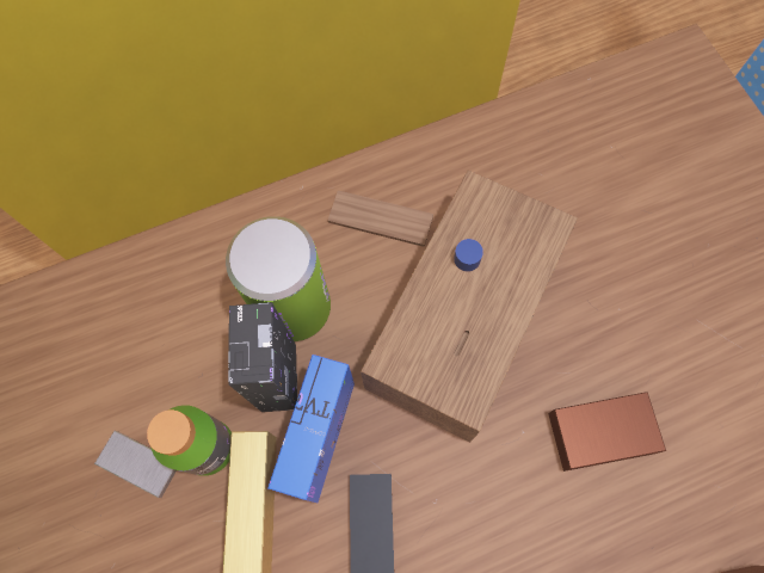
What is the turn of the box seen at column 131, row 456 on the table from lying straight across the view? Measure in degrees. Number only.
25
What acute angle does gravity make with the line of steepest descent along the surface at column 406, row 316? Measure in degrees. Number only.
90
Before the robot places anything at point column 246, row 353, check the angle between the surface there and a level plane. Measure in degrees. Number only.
0
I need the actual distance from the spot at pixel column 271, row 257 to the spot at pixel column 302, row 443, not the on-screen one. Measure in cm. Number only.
13.6
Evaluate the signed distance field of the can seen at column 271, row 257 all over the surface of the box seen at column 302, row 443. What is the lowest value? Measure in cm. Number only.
3.4
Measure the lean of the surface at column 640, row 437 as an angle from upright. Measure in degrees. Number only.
90
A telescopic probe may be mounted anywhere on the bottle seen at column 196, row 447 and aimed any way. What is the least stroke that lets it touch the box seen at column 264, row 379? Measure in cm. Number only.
3.0
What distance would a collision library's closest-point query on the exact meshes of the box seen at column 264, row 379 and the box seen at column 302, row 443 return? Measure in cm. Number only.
1.1
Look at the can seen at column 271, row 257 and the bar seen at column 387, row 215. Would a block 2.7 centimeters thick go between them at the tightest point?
Yes
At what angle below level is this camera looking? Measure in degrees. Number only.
70
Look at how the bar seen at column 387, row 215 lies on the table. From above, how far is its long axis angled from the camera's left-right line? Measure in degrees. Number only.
16
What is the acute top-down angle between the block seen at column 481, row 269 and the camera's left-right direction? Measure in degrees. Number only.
63
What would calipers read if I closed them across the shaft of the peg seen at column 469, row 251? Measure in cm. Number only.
2.1
